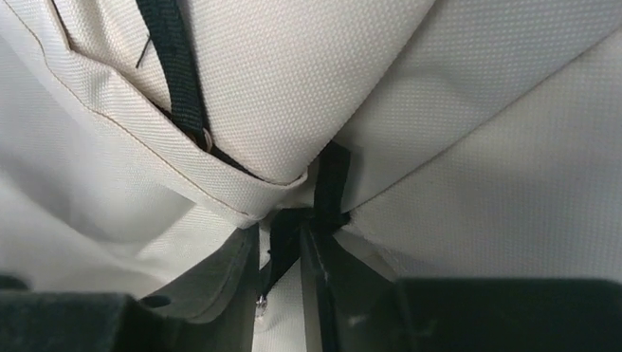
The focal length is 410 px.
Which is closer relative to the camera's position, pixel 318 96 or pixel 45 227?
pixel 318 96

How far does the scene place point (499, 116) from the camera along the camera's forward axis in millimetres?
105

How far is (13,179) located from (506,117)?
0.213 metres

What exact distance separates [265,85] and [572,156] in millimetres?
76

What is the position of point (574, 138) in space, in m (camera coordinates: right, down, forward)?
(0.062, -0.009, 0.100)

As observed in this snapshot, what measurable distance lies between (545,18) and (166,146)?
0.100 meters

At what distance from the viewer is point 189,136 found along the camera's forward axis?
0.386 feet

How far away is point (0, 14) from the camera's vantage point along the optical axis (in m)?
0.126

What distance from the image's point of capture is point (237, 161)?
0.118 m

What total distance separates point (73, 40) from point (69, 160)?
6.9cm

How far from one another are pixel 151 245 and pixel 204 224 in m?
0.037

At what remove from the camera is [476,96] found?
0.332 feet

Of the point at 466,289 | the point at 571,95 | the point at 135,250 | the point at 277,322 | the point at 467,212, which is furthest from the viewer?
the point at 135,250

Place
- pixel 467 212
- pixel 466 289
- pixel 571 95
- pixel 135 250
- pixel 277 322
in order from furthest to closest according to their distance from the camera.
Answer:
pixel 135 250 → pixel 277 322 → pixel 467 212 → pixel 571 95 → pixel 466 289

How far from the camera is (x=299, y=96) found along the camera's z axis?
0.329 ft

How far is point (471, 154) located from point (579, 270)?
0.137 feet

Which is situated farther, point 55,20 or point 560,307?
point 55,20

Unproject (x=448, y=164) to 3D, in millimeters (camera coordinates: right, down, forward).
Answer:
(38, -3, 116)

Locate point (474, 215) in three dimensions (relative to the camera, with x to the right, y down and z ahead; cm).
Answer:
(4.6, 1.1, 11.9)

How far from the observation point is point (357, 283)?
0.275 feet

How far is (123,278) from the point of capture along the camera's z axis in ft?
0.637

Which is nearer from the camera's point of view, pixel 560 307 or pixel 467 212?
pixel 560 307

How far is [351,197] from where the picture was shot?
0.133m
